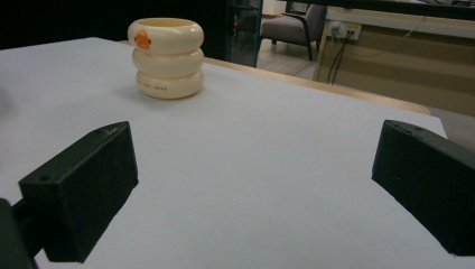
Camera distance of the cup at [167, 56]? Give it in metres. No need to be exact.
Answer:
0.33 metres
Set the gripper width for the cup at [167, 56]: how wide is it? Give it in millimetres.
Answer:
98 millimetres
